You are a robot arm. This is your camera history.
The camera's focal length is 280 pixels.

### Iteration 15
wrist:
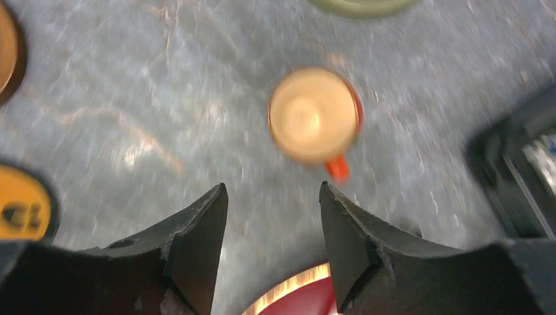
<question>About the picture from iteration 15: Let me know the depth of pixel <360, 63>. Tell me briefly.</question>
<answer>I'd estimate 257 millimeters.</answer>

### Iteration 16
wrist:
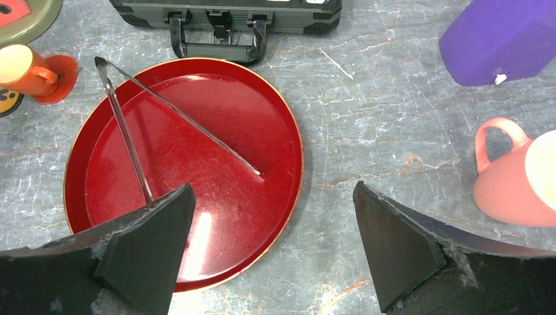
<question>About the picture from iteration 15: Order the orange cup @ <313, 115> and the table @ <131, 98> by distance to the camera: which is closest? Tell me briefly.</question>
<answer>Closer: the orange cup</answer>

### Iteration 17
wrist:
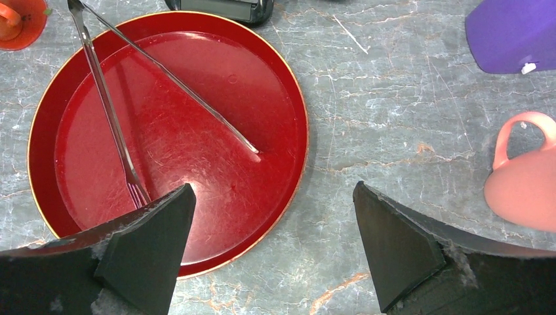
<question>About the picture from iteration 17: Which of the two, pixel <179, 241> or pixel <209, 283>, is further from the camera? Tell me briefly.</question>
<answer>The more distant is pixel <209, 283>.</answer>

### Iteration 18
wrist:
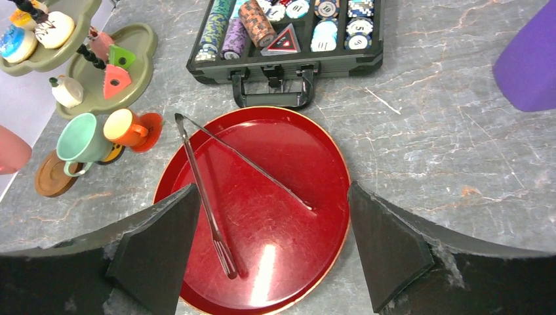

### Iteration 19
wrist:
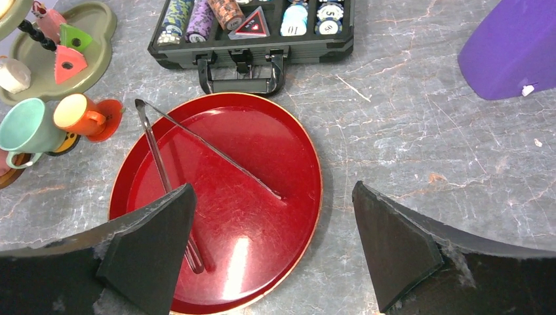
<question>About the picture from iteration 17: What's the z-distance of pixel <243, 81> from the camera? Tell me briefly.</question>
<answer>Roughly 340 millimeters from the viewpoint.</answer>
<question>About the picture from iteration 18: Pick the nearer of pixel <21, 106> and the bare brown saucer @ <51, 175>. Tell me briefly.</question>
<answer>The bare brown saucer @ <51, 175>, I think.</answer>
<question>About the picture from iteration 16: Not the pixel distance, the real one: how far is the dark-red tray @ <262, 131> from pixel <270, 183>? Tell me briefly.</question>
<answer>roughly 71 millimeters</answer>
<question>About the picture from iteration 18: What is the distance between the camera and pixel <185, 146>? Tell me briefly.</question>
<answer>Roughly 441 millimeters from the viewpoint.</answer>
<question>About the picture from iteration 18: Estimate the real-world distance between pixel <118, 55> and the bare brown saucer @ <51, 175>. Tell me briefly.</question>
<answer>Looks like 287 millimeters.</answer>
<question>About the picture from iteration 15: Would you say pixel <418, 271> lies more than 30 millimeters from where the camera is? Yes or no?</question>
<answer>Yes.</answer>
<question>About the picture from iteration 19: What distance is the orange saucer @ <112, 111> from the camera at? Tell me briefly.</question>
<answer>The orange saucer @ <112, 111> sits about 502 millimeters away.</answer>
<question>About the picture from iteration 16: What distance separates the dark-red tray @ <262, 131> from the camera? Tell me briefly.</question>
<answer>Its depth is about 376 millimeters.</answer>
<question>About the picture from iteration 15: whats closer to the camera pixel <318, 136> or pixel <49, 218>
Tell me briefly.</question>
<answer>Closer: pixel <318, 136></answer>
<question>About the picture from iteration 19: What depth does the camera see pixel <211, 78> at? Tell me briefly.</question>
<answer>Roughly 459 millimeters.</answer>
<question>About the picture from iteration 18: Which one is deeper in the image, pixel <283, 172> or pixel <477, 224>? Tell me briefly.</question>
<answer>Pixel <283, 172> sits farther back.</answer>
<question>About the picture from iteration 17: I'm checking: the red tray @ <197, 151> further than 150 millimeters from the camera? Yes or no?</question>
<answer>Yes.</answer>
